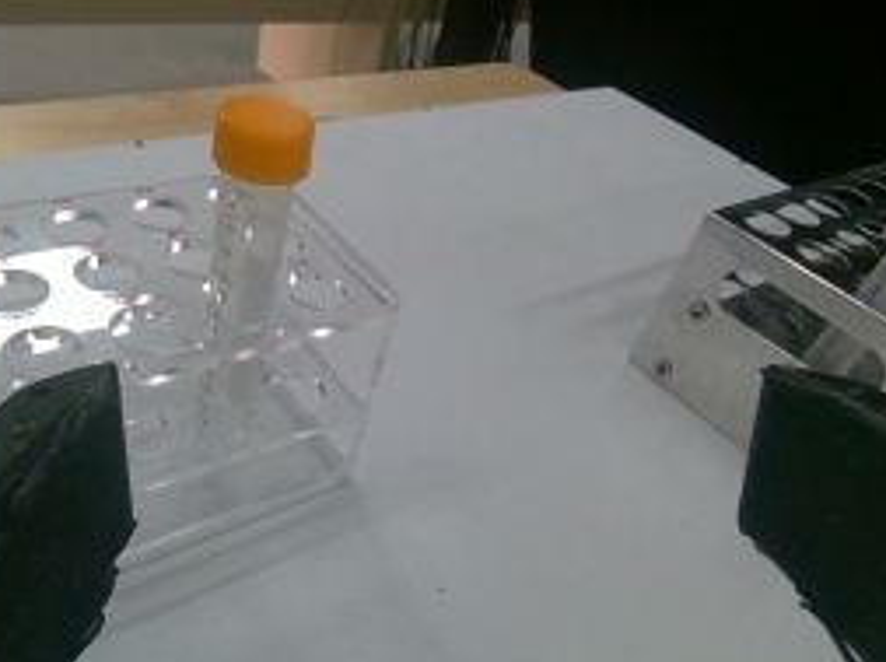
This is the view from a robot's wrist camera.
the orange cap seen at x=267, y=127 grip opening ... 2.0 cm
